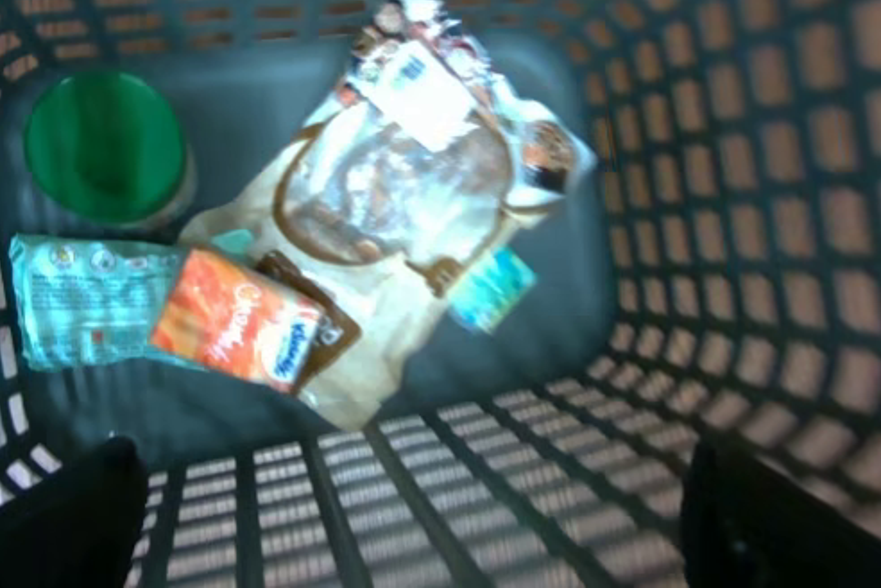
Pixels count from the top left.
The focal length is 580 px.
> If the orange pouch at (233, 330) were slid sideways to the farther side edge of the photo, which edge would it reach, right or left?
1) left
2) right
2) right
> If the orange pouch at (233, 330) slid into the teal packet at (72, 298), which way would the teal packet at (72, 298) get knocked from the camera's view, right or left?
1) right
2) left
2) left
